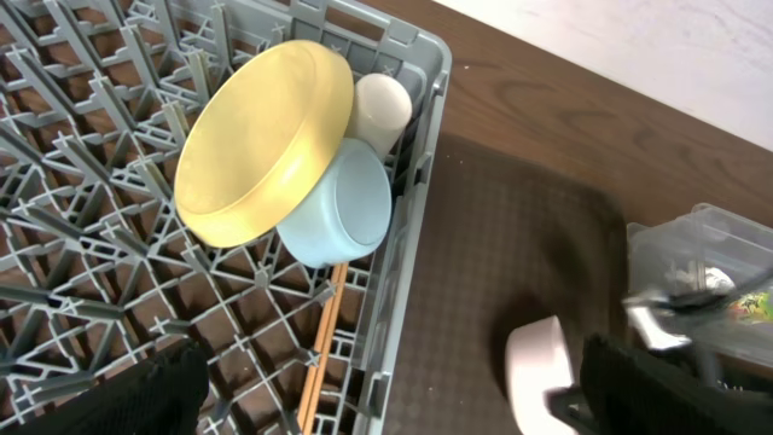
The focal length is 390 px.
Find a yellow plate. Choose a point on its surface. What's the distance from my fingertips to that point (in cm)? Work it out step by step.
Where the fingertips would meet: at (385, 356), depth ≈ 9.5 cm
Yellow plate: at (267, 133), depth ≈ 27.3 cm
Forward = object depth - fingertip depth = 27.3 - 9.5 = 17.8 cm
Right of the fingertips ≈ -8.4 cm
Down from the fingertips ≈ -9.3 cm
Total distance = sqrt(forward^2 + right^2 + down^2) = sqrt(17.8^2 + (-8.4)^2 + (-9.3)^2) = 21.8 cm
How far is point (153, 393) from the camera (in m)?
0.075
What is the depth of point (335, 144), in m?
0.257
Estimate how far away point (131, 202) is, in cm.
35.3
